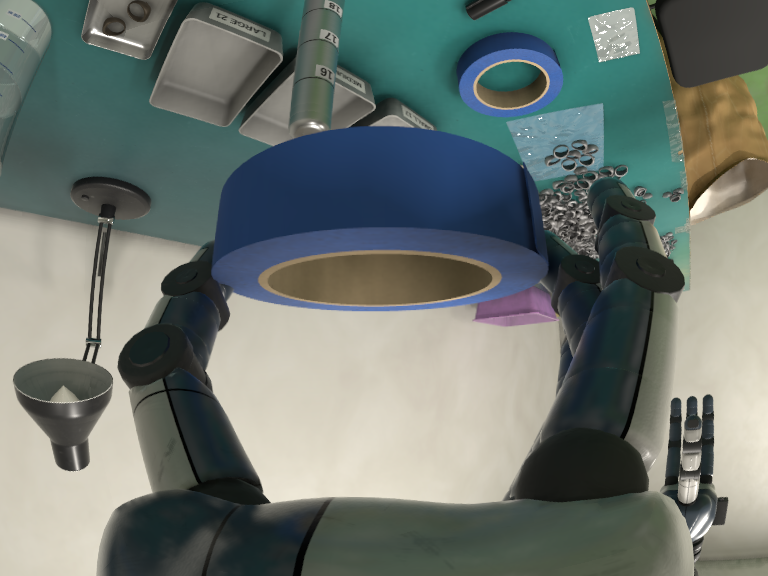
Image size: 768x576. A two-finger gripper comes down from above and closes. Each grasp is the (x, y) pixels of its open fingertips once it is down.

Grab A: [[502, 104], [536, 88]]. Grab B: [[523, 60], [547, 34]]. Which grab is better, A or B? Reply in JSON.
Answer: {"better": "B", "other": "too_narrow"}

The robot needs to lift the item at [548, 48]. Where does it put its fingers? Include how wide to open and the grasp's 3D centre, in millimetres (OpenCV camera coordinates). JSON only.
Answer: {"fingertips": [[449, 85], [486, 77]], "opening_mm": 42, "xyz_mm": [91, -224, 365]}

